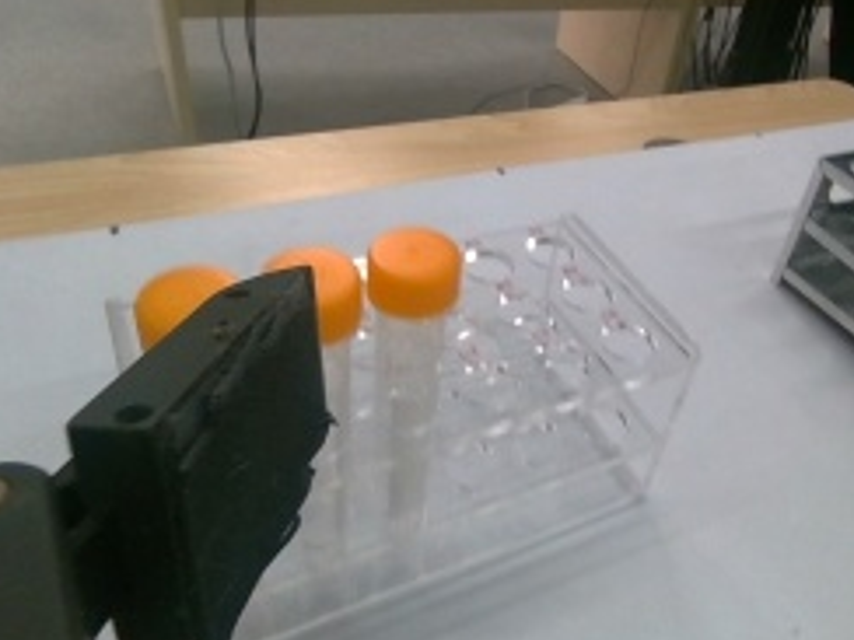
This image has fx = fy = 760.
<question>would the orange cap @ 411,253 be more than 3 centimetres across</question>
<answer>no</answer>
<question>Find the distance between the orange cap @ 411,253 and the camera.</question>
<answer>The camera is 17 centimetres from the orange cap @ 411,253.</answer>
